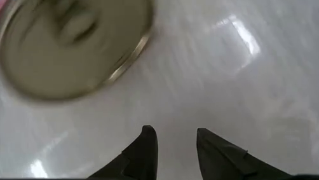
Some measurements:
[request] Depth reading at pixel (314, 125) in millimetres?
[reply] Depth: 117 millimeters.
[request] How far from the camera would you say pixel (306, 71) is in millimetres?
[reply] Roughly 120 millimeters from the viewpoint.
[request] Depth difference? pixel (61, 139) vs. pixel (292, 164). (Unit: millimetres)
[reply] Just about 43 millimeters.
[request] Depth estimate for pixel (190, 116), please. (Unit: millimetres)
[reply] Roughly 136 millimeters.
[request] Let me know the depth of pixel (248, 50). (Unit: millimetres)
[reply] Somewhere near 129 millimeters.
[request] Need depth of pixel (282, 105) from the camera. (Unit: millimetres)
[reply] About 122 millimeters.
[request] Please estimate how far pixel (314, 125) lies from pixel (61, 139). (Unit: millimetres)
[reply] I'd say 177 millimeters.
